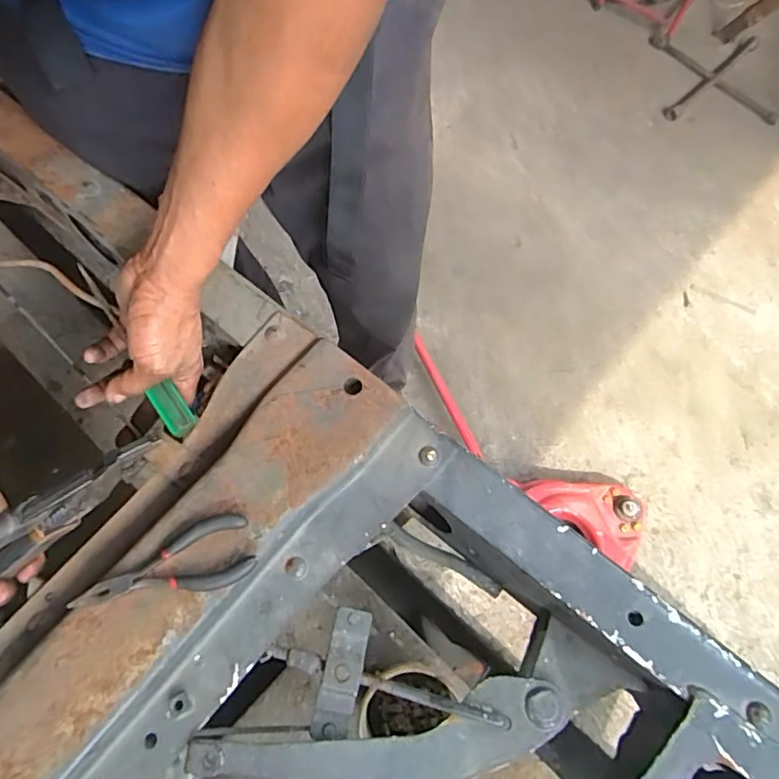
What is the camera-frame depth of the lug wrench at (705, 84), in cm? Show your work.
Opposite edges: (663, 115), (778, 115)
True size across the view ~ 29.1 cm
Size in pixels = 778 - 663 = 115 px
Focal length ~ 570 px
Distance = focal length * true size / size in pixels = 570 * 29.1 / 115 = 144.2 cm
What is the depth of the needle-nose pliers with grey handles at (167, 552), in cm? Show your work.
Opposite edges: (67, 606), (247, 521)
True size across the view ~ 13.4 cm
Size in pixels = sqrt((247 - 67)**2 + (606 - 521)**2) = 199 px
Distance = focal length * true size / size in pixels = 570 * 13.4 / 199 = 38.4 cm
